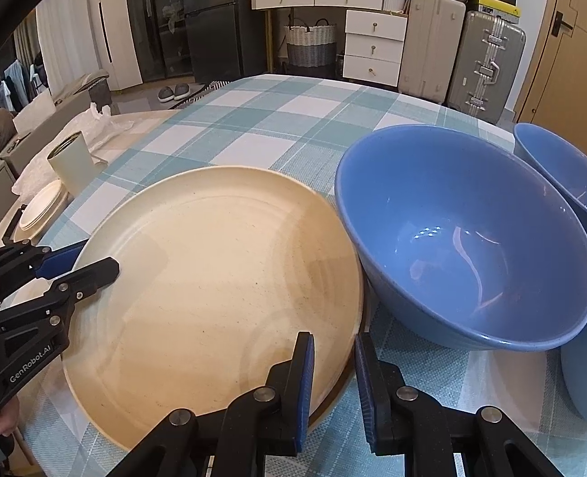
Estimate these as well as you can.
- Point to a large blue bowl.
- [459, 240]
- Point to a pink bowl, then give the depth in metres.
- I can't see the pink bowl here.
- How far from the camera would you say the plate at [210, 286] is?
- 0.19m.
